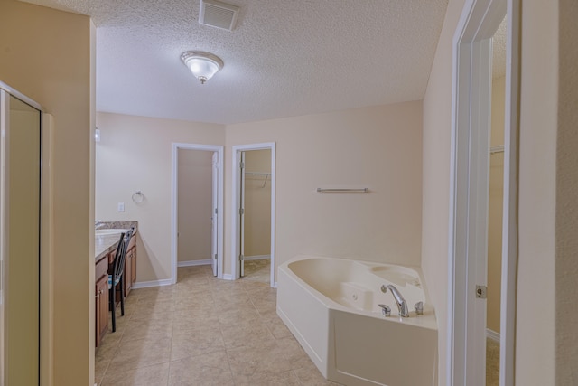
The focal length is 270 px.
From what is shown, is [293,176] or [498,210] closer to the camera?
[498,210]

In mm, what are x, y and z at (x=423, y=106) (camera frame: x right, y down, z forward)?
(1430, -924, 2918)

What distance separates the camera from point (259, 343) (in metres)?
2.46

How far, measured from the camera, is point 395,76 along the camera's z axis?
2.40 metres

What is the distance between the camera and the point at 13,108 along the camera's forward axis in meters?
1.29

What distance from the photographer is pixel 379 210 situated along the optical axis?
10.5 ft

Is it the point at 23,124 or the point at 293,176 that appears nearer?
the point at 23,124

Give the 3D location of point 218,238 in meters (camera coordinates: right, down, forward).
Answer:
(-1.10, 0.70, 4.23)

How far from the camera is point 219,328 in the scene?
271cm

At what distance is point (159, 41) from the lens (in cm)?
186

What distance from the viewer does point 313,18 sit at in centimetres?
161

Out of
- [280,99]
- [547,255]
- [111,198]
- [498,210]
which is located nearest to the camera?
[547,255]

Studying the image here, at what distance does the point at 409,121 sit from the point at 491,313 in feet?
6.72

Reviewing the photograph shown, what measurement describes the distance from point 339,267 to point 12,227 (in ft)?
9.36

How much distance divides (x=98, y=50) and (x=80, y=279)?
1.59 m

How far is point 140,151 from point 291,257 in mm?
2549

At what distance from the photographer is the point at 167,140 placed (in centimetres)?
393

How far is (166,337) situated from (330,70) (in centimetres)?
282

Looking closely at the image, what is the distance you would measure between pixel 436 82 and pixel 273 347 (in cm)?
249

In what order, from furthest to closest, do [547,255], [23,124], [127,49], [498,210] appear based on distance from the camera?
[498,210], [127,49], [23,124], [547,255]

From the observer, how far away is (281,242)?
3.83m

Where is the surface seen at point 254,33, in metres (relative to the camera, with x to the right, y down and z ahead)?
(-0.22, -1.03, 1.77)

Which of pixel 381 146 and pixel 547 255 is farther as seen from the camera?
pixel 381 146
